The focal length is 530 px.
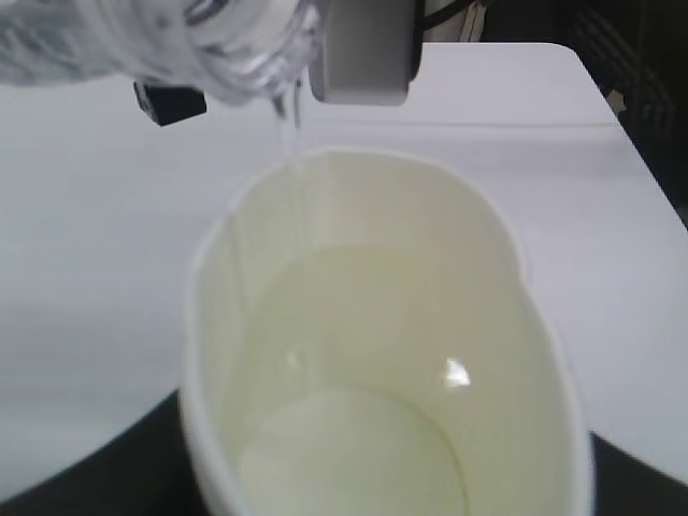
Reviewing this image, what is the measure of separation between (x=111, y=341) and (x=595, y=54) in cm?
126.3

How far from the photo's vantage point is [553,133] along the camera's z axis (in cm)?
40.8

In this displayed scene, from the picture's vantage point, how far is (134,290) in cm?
29.1

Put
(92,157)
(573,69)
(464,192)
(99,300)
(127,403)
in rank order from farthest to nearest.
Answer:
(573,69) > (92,157) > (464,192) > (99,300) > (127,403)

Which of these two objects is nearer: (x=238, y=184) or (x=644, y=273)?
(x=644, y=273)

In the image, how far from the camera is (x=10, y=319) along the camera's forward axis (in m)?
0.28

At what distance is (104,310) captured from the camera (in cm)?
28.1

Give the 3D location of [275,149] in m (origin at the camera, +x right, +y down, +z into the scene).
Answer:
(-0.052, -0.069, 0.404)

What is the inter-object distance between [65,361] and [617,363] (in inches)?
10.22

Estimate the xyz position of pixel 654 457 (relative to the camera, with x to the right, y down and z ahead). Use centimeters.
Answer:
(12.2, 8.6, 21.1)

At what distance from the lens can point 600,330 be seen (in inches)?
10.23

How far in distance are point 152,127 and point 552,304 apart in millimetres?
336

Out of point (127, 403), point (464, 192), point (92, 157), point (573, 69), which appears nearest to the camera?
point (127, 403)

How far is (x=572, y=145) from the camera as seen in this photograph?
393mm

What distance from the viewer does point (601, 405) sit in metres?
0.23

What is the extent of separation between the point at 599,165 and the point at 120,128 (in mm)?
369

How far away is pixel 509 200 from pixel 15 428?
0.29m

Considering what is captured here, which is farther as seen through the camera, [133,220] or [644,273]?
[133,220]

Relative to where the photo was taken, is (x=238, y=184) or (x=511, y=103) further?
(x=511, y=103)

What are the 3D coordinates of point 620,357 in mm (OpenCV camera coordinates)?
(128, 54, 247)

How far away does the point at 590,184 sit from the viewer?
354 mm

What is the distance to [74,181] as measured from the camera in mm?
378

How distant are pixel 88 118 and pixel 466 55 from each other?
35.7 centimetres
